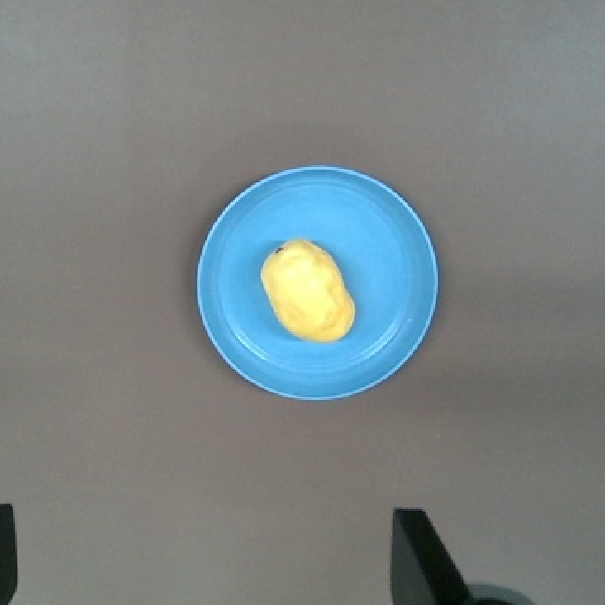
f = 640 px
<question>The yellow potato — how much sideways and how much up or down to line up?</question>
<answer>6 centimetres right and 1 centimetre up</answer>
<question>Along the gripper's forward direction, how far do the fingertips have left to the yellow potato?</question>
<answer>35 centimetres</answer>
